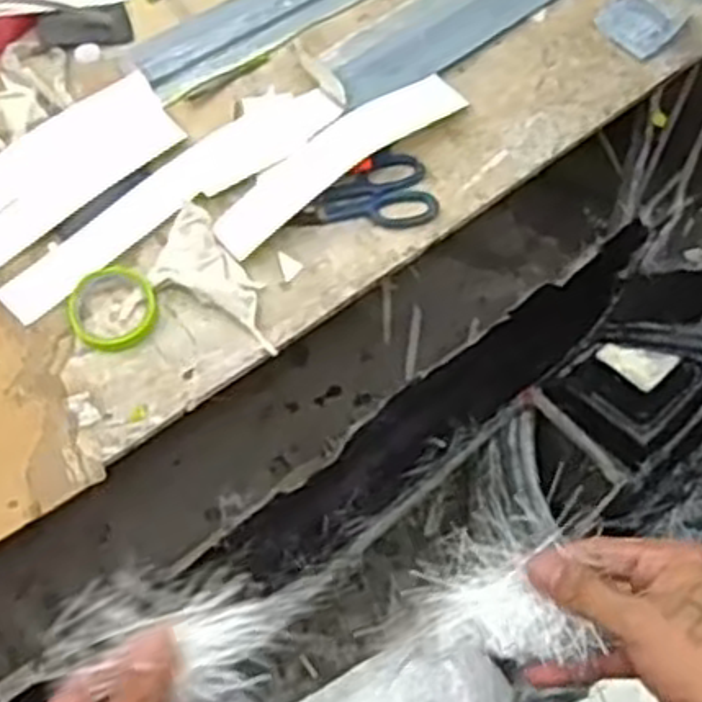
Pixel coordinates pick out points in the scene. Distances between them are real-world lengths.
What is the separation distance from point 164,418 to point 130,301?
142mm

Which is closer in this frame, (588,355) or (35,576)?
(588,355)

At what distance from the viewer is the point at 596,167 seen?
5.845ft

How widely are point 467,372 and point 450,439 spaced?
0.09 meters

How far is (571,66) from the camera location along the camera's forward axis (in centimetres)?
127.4

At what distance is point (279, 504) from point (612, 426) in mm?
416

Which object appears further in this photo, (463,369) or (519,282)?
(519,282)

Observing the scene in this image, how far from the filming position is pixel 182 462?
1.59 metres

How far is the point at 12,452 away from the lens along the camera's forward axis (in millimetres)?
1045

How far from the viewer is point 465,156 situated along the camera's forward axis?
47.65 inches

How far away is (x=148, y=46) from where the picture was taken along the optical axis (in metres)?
1.31

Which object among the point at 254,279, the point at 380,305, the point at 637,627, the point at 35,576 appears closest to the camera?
the point at 637,627

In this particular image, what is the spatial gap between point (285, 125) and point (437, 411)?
16.12 inches

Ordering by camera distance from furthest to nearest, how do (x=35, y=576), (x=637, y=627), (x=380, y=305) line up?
1. (x=380, y=305)
2. (x=35, y=576)
3. (x=637, y=627)

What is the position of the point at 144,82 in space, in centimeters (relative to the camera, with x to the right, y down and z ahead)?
(-24.8, -32.3, 123.9)

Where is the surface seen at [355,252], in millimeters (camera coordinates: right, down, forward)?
(6, -110, 1155)

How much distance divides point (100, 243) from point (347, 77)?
0.35 m

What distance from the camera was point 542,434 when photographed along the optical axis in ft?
4.76

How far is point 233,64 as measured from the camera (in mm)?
1292

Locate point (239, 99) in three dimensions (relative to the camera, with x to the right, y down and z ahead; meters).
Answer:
(-0.137, -0.310, 1.264)

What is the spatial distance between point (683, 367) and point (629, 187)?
1.069ft

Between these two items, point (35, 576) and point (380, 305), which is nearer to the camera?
point (35, 576)

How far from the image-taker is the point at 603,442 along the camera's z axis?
129.6cm
